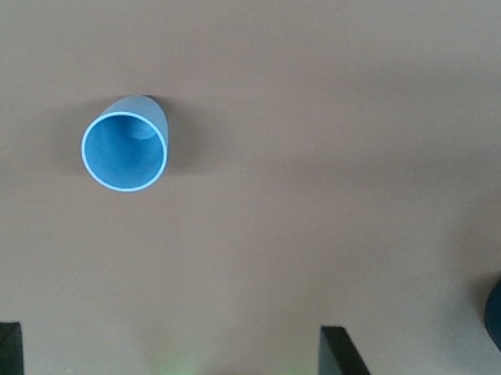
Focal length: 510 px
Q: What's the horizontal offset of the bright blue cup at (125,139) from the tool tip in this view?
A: Left: 7.5cm.
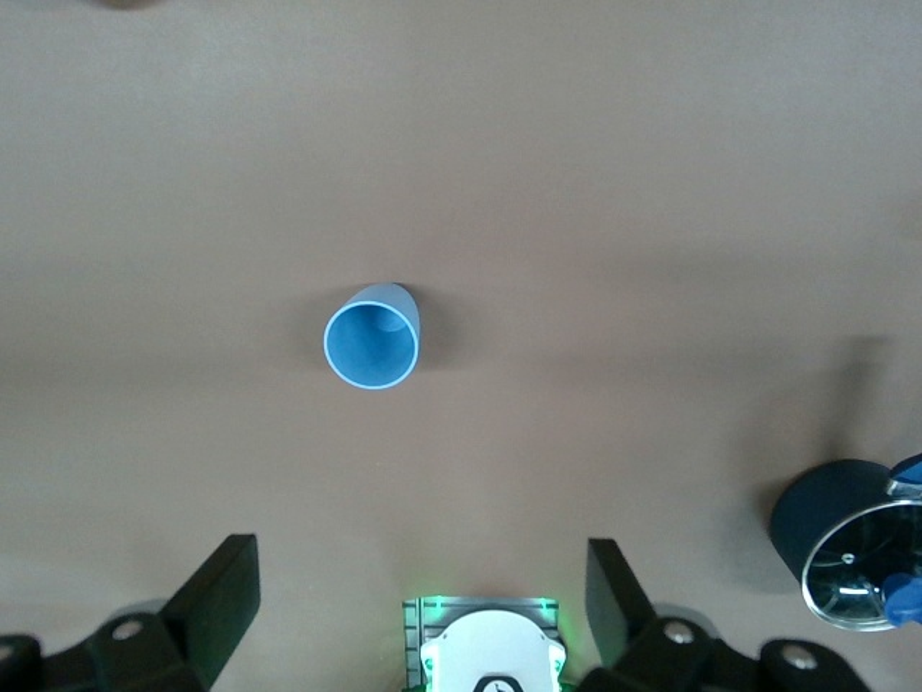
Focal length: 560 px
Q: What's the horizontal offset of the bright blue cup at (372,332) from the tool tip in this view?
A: Left: 7.5cm.
